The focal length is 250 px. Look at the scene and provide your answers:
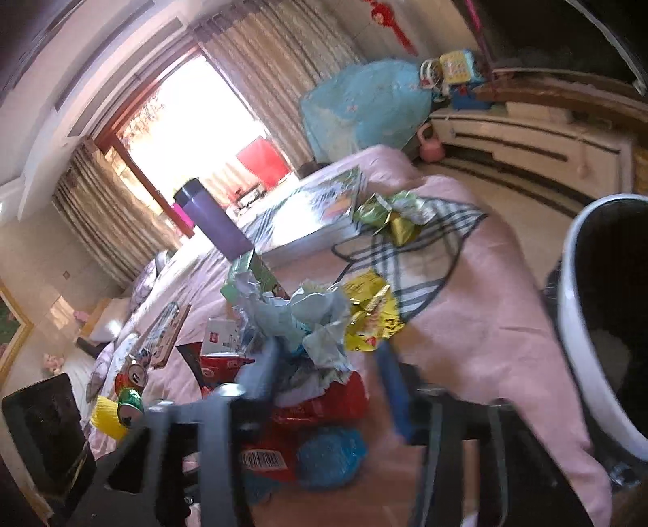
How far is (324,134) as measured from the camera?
1597 mm

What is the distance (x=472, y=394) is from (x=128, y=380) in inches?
21.14

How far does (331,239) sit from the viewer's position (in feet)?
1.000

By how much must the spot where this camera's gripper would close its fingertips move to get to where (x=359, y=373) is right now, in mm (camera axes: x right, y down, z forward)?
(21, 29, 36)

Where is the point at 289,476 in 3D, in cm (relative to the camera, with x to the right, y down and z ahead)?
(-2.4, 12.1, 11.6)

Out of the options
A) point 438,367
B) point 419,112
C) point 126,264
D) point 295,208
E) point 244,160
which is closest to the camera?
point 438,367

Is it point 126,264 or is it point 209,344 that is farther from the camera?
point 126,264

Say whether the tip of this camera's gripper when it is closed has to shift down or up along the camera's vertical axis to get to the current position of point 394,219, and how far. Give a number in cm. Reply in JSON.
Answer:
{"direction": "up", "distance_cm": 8.9}

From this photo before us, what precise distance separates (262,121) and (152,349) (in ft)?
6.433

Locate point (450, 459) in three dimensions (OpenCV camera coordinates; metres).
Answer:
(0.031, 0.047, 0.046)

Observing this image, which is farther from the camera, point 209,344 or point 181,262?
point 181,262

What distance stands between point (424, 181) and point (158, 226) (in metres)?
2.489

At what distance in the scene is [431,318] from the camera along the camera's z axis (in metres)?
0.162

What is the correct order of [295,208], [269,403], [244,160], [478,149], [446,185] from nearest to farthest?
[269,403] → [446,185] → [295,208] → [478,149] → [244,160]

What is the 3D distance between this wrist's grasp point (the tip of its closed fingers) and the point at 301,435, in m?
0.066

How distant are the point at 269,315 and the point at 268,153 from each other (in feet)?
10.785

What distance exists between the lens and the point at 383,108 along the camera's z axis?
1.164 metres

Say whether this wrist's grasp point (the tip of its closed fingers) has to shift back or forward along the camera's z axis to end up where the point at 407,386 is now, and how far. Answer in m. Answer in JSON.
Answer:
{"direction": "back", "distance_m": 0.052}

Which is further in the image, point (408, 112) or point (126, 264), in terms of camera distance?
point (126, 264)

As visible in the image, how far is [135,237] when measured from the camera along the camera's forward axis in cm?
193.8

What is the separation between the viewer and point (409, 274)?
0.662 ft

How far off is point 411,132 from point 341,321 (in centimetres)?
146.4

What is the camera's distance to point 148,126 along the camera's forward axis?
203.9 cm

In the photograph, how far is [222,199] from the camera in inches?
122.83

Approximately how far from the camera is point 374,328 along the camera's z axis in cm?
16.7

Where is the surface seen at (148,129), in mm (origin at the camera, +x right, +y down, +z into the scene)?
(-2253, -1866, 2102)

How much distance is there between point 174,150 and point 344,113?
2.423 metres
